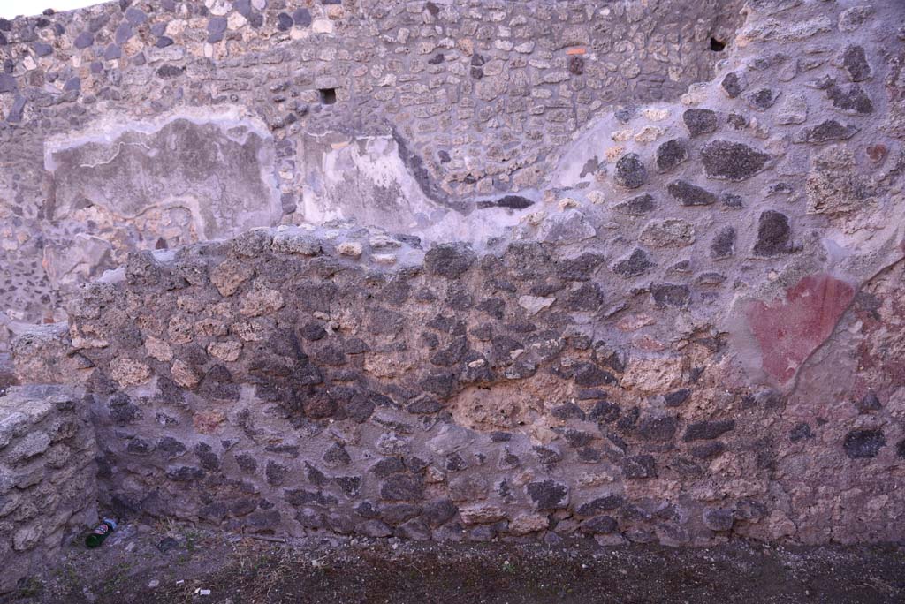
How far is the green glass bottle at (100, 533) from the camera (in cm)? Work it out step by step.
Edges: (86, 547), (114, 520)
Physical size: about 15.1 cm
Size in pixels = sqrt((114 - 86)^2 + (547 - 520)^2) = 39 px
Focal length: about 730 px
Distance = focal length * physical size / size in pixels = 730 * 15.1 / 39 = 282.6 cm
